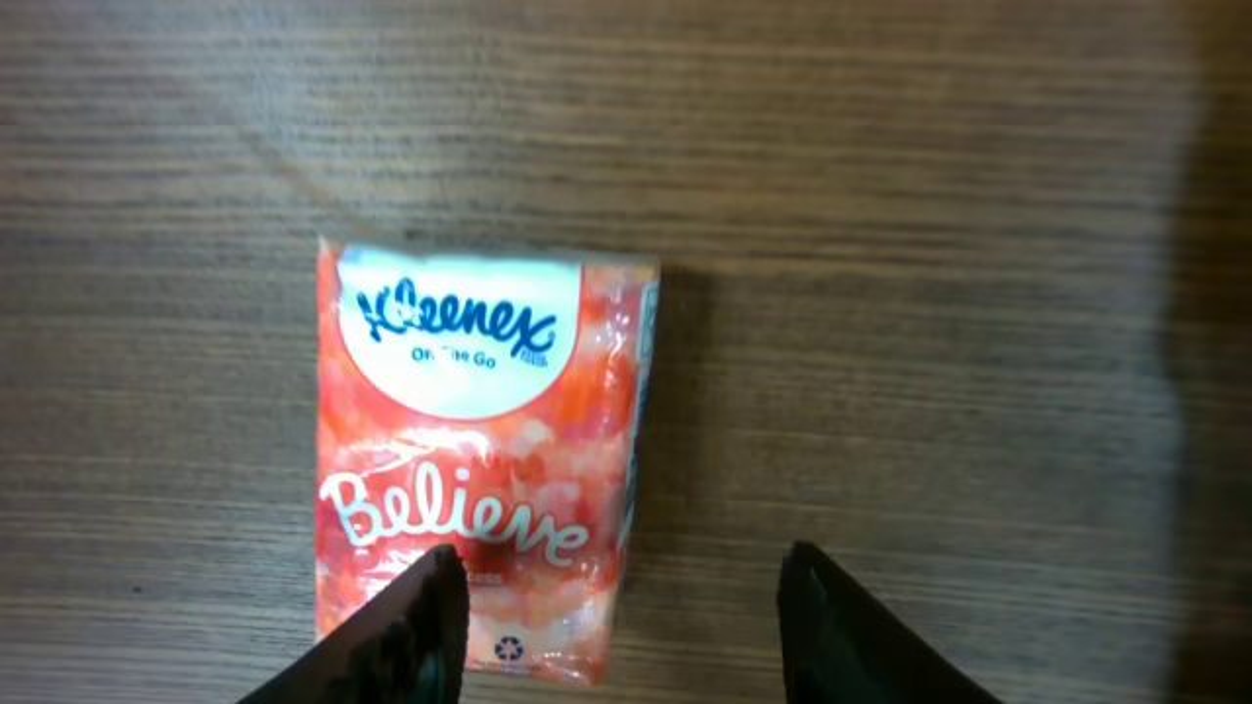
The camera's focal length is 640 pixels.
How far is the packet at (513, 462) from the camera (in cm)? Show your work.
Actual span: about 5.2 cm
Endpoints: (317, 445), (634, 473)
Span in pixels = sqrt((634 - 317)^2 + (473 - 445)^2) = 318 px
Distance = focal length * actual span / span in pixels = 640 * 5.2 / 318 = 10.5 cm
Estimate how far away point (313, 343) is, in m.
0.131
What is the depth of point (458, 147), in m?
0.121
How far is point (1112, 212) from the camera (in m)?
0.113
